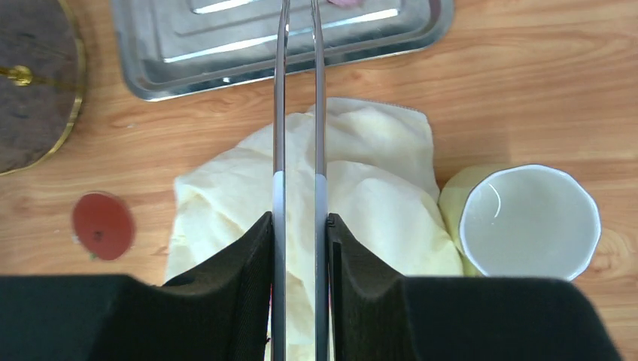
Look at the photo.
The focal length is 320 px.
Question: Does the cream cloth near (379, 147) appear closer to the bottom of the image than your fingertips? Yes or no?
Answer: no

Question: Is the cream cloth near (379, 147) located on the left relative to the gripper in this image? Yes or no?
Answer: no

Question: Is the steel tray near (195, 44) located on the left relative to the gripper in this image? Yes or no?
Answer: yes

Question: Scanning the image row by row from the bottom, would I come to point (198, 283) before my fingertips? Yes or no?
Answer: yes

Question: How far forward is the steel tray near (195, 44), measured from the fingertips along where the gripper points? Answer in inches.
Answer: ~10.0 in

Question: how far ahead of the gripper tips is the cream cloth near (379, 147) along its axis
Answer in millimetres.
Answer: ~137 mm

